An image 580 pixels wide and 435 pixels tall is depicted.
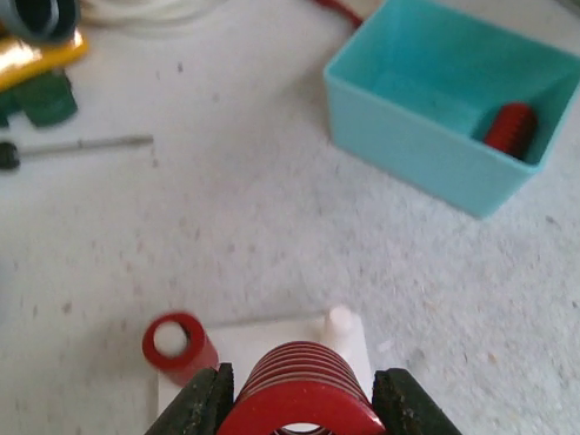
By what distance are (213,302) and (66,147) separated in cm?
17.9

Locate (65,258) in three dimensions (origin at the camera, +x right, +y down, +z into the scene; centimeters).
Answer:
(-15.2, 2.8, 31.4)

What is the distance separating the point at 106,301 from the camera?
29.7 centimetres

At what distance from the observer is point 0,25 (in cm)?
35.5

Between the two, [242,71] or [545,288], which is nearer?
[545,288]

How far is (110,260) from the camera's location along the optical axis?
1.022ft

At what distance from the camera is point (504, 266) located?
0.300 metres

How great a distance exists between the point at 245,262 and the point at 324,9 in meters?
0.266

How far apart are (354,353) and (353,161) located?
14.4 cm

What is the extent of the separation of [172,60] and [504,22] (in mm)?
305

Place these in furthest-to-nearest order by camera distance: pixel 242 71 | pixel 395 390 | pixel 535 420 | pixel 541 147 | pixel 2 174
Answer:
pixel 242 71, pixel 2 174, pixel 541 147, pixel 535 420, pixel 395 390

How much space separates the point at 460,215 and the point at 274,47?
0.220 meters

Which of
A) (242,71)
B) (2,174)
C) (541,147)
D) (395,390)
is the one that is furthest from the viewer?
(242,71)

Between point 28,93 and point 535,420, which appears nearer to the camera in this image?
point 535,420

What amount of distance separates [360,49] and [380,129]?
0.067 m

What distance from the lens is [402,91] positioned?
379mm

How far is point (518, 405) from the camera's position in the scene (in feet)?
0.838

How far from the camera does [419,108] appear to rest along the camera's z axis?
0.370m

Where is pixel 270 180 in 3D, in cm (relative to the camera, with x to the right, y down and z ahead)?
(-1.5, -2.7, 34.1)

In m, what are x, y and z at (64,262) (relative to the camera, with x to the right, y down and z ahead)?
(-0.153, 0.031, 0.312)

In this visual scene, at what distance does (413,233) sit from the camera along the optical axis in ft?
1.032

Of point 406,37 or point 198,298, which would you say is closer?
point 198,298

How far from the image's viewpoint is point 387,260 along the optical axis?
30.5 centimetres
